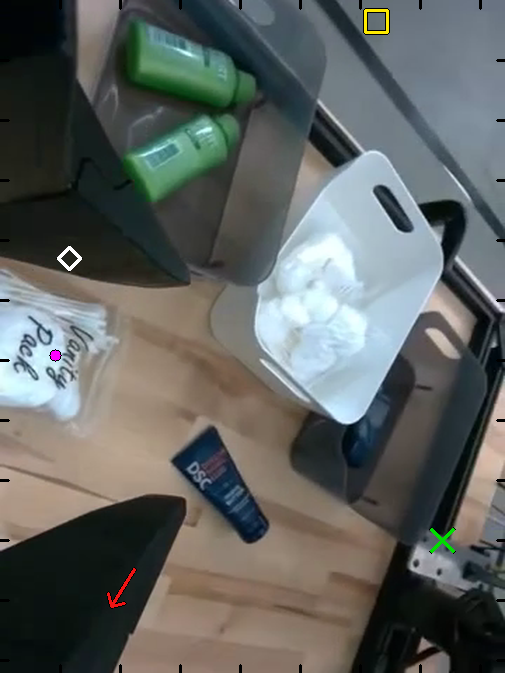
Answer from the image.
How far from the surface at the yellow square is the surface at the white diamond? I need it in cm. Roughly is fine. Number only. 195
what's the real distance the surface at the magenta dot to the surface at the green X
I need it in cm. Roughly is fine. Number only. 50
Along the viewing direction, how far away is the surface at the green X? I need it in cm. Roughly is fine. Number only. 54
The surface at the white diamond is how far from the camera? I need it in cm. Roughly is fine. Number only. 9
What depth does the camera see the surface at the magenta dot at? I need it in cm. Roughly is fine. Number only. 29
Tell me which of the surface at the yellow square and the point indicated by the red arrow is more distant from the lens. surface at the yellow square
